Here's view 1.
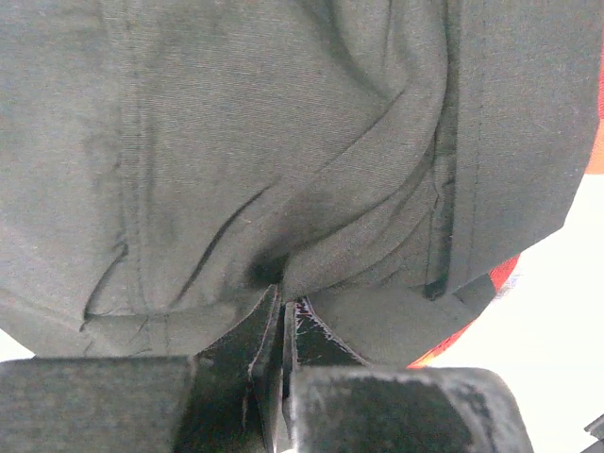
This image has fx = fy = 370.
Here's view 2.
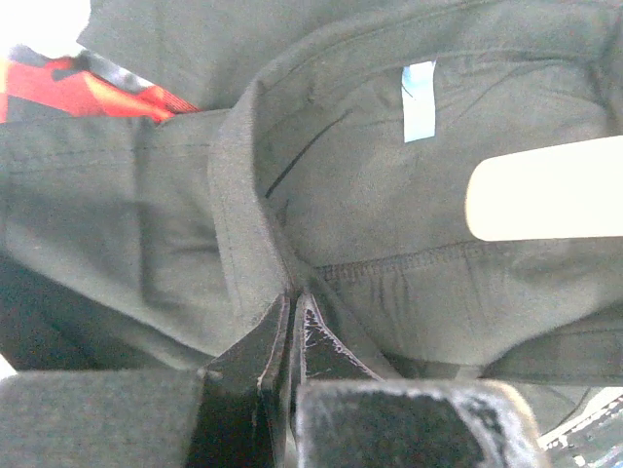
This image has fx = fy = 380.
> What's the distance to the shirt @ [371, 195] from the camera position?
About 19.0 cm.
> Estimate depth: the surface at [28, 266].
About 16.3 cm.
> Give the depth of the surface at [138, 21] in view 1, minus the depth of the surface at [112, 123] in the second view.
-7.1 cm.
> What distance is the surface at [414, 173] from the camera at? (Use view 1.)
About 12.8 cm.
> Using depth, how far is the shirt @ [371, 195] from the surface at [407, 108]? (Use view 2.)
About 4.7 cm.
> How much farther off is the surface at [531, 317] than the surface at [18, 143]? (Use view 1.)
About 5.5 cm.
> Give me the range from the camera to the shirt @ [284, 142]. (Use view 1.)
About 11.9 cm.
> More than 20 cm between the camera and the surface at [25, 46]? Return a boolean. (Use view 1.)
False
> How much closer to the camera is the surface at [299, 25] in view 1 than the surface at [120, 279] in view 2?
6.5 cm.
